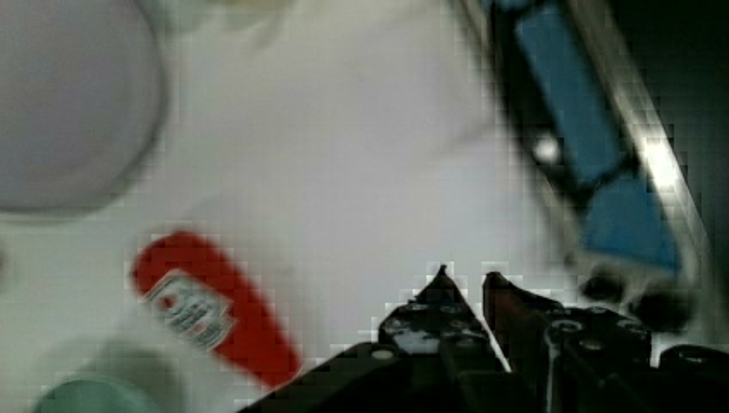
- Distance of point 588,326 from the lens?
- I'd say 124 millimetres.
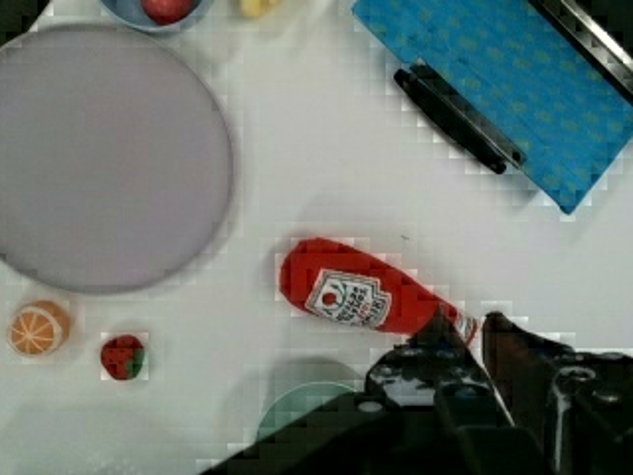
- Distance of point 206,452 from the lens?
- I'd say 601 millimetres.
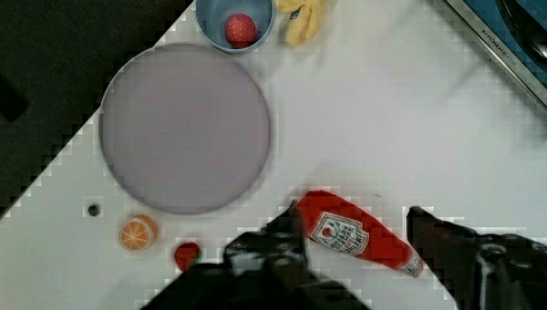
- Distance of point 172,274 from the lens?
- I'd say 601 millimetres.
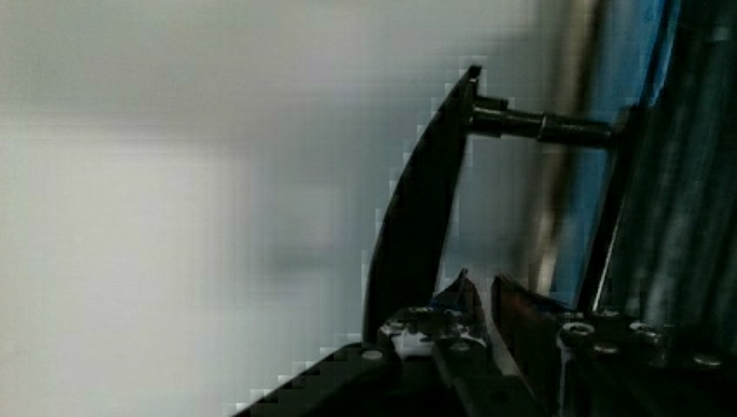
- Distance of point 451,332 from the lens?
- I'd say 124 millimetres.
